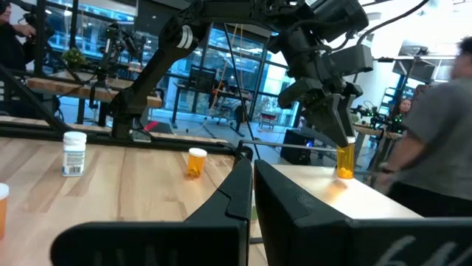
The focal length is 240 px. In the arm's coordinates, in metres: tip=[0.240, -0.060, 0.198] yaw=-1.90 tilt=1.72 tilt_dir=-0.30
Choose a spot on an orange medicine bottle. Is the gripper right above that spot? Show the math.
Orange medicine bottle: at (344, 162)
Going straight down, the gripper lands: below the image
Error right in the image ~ 0.165 m
Error up in the image ~ 0.234 m
Image right, in the arm's axes = (cos(yaw), sin(yaw)) = (cos(-1.90), sin(-1.90)) = (-0.323, -0.946)
Image up, in the arm's axes = (-sin(yaw), cos(yaw)) = (0.946, -0.323)
Move = error right * image right + error up * image up = 0.165 * (-0.323, -0.946) + 0.234 * (0.946, -0.323) = (0.168, -0.232) m
Goal = tip + move = (0.240, -0.060) + (0.168, -0.232) = (0.408, -0.292) m
Length of the move = sqrt(0.168**2 + (-0.232)**2) = 0.286 m
Lined up (within 0.02 m)? 0.286 >= 0.02, so no
